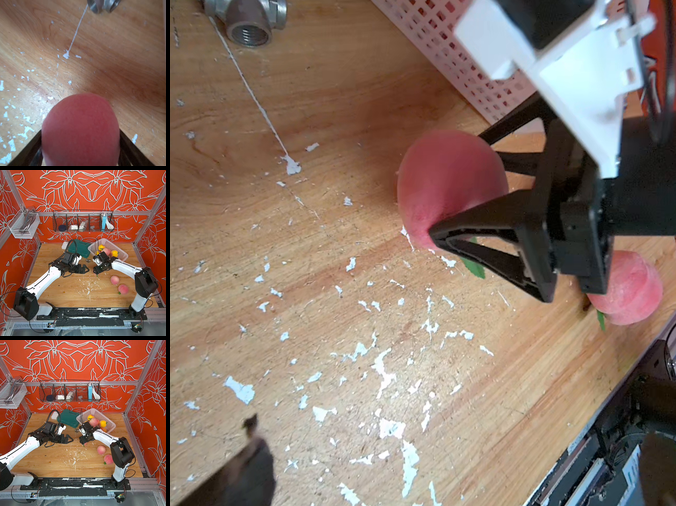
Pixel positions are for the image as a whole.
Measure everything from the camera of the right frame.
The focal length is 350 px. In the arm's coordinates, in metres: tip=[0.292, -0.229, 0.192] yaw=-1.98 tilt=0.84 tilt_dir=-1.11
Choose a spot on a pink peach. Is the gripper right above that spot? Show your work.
Pink peach: at (443, 182)
Spot straight below the gripper: (294, 370)
Error right in the picture ≈ 0.068 m
Error up in the picture ≈ 0.112 m
Picture right, in the arm's axes = (cos(yaw), sin(yaw)) = (cos(-1.98), sin(-1.98)) = (-0.398, -0.917)
Picture up, in the arm's axes = (-sin(yaw), cos(yaw)) = (0.917, -0.398)
Move = error right × picture right + error up × picture up = 0.068 × (-0.398, -0.917) + 0.112 × (0.917, -0.398) = (0.076, -0.107) m
Goal = tip + move = (0.292, -0.229) + (0.076, -0.107) = (0.368, -0.336) m
Length of the move = √(0.076² + (-0.107)²) = 0.131 m
Lined up (within 0.02 m)? 0.131 ≥ 0.02, so no
